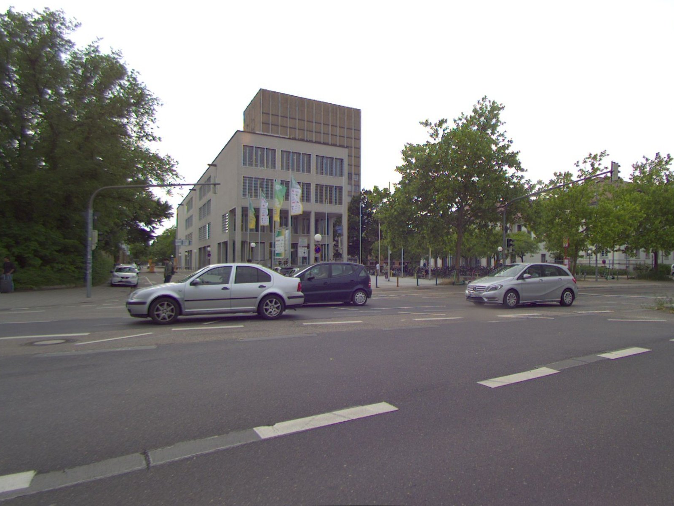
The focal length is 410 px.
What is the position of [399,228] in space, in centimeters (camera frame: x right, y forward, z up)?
(422, 2748, 157)

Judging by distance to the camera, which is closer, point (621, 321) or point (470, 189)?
point (621, 321)

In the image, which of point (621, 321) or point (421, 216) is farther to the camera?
point (421, 216)

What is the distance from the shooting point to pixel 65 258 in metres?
27.7

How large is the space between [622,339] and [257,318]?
318 inches

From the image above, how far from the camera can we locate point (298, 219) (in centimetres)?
6746

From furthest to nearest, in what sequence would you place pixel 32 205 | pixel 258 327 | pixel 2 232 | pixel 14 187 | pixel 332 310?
1. pixel 32 205
2. pixel 14 187
3. pixel 2 232
4. pixel 332 310
5. pixel 258 327

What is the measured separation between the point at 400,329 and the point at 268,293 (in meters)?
3.81

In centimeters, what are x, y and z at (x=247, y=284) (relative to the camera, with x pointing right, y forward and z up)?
(-225, 1064, -77)

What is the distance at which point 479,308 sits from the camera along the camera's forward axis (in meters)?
12.7

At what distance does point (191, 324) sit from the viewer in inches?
368

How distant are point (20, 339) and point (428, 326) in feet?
25.5

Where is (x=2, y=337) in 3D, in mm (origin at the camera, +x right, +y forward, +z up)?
(-6057, 7949, -1478)

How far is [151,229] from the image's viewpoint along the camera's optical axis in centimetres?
8173

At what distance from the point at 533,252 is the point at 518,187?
1794 inches

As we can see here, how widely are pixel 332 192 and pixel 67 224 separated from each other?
40.0 metres

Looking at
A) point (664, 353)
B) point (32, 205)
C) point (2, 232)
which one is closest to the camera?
point (664, 353)

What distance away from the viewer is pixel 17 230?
24628 mm

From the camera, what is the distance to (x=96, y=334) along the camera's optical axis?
8.27 meters

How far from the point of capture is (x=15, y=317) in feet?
37.6

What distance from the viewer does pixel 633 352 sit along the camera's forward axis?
661 centimetres

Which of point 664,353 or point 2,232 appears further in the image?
point 2,232

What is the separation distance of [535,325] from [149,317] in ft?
31.4
